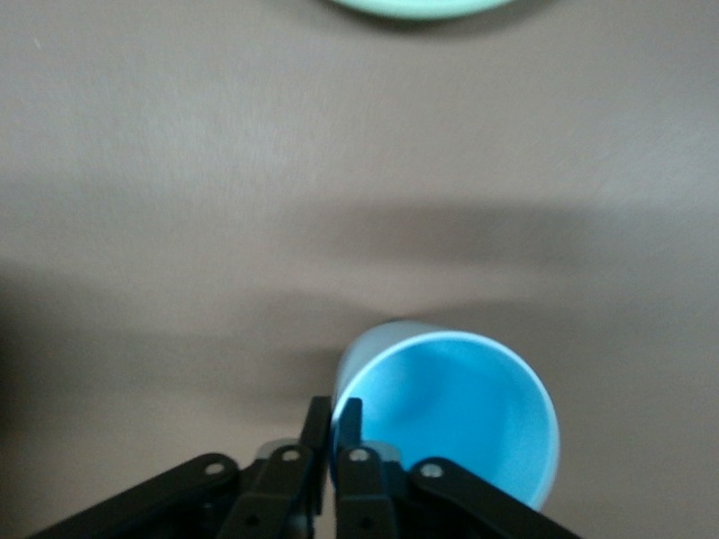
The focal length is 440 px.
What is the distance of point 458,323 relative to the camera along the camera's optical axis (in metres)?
0.230

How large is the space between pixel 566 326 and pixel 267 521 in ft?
0.635

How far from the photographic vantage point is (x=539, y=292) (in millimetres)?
227

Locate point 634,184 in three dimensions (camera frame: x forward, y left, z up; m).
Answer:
(0.215, -0.135, 0.045)

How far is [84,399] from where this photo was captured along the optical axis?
241 mm

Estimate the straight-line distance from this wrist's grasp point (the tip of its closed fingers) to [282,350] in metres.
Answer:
0.080

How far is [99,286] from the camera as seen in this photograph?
8.96 inches

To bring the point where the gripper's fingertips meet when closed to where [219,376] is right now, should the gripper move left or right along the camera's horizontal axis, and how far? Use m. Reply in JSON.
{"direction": "left", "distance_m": 0.068}

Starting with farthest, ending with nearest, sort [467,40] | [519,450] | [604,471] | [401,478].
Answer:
1. [604,471]
2. [467,40]
3. [519,450]
4. [401,478]

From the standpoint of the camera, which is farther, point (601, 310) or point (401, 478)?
point (601, 310)

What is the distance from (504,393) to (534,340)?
68mm

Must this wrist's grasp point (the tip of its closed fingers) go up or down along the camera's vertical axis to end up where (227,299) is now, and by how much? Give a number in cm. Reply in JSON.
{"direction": "up", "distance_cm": 4.9}

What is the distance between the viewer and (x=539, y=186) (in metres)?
0.216

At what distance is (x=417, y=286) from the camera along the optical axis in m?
0.227

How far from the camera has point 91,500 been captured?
25.4cm

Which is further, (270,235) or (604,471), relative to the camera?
(604,471)

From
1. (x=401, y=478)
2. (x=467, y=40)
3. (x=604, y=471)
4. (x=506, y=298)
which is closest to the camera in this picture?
(x=401, y=478)

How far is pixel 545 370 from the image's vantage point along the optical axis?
235mm

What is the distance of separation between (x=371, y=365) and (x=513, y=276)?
114 millimetres

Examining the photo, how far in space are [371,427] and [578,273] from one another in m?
0.133

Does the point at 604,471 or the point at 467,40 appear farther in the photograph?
the point at 604,471

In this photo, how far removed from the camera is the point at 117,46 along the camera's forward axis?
0.668ft

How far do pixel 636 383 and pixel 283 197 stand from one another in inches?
8.44

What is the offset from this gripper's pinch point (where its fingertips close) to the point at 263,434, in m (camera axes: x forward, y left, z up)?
(0.080, 0.046, -0.028)

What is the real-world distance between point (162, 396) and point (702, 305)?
11.63 inches

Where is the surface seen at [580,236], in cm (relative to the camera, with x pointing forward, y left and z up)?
(22.1, -11.1, 1.9)

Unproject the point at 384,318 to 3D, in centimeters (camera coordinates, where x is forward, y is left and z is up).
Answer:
(23.0, -1.1, -2.3)
